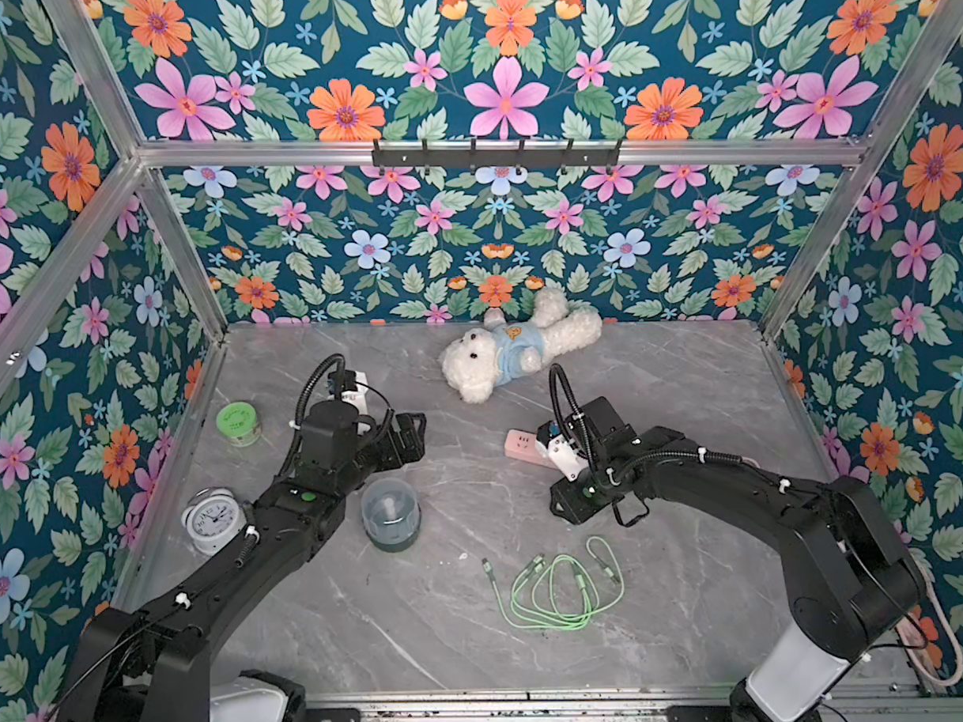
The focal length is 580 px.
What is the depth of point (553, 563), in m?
0.901
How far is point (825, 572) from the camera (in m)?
0.469
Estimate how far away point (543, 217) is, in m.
1.072
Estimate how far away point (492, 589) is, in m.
0.878
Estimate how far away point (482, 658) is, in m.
0.818
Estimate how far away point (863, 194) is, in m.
0.989
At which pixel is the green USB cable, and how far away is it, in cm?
(558, 593), 87.7 cm
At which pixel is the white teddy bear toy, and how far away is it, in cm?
(475, 361), 106.2 cm
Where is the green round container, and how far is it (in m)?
(237, 421), 1.020 m
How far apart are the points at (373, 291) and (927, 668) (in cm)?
111.2
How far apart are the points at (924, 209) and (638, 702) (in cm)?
83.1
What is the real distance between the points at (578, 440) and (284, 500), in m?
0.377
